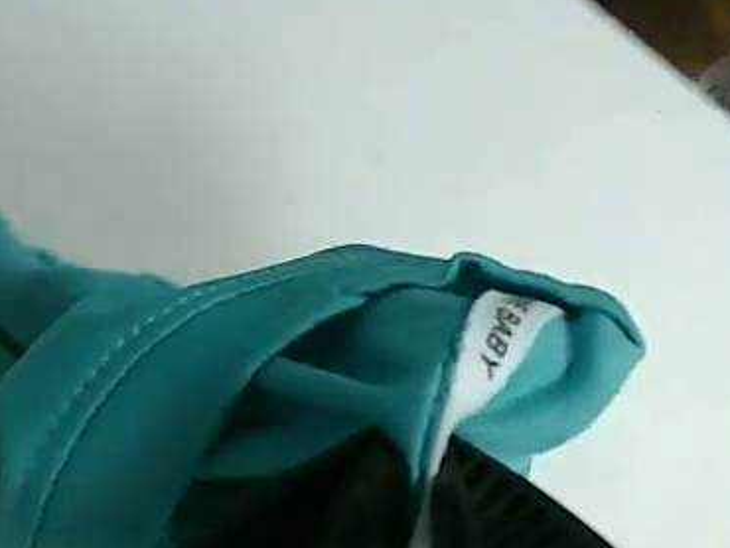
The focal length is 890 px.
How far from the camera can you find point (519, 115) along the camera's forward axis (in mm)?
403

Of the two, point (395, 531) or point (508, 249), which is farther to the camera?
point (508, 249)

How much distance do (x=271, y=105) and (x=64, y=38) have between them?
8.2cm

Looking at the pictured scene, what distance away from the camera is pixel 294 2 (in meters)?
0.397

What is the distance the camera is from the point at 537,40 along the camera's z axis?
41.8 cm

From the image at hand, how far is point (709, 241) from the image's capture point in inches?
15.89

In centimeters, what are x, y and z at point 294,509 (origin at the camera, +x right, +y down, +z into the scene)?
(-0.9, 3.0, 11.4)

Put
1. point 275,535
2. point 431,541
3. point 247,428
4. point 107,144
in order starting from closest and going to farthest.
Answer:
point 275,535, point 431,541, point 247,428, point 107,144

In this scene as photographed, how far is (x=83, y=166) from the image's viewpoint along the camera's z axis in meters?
0.356

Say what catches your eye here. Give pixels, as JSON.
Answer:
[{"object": "white label", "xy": [490, 347]}]

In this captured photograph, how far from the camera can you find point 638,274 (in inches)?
15.35

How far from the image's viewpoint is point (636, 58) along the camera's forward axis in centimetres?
42.8

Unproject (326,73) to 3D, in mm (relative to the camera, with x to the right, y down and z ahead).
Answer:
(-16, -85, 389)

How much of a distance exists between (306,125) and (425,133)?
0.168 feet

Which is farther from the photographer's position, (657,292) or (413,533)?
(657,292)

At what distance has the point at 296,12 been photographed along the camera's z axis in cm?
39.5

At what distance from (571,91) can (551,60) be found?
0.058 ft

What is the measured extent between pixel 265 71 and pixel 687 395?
228 mm
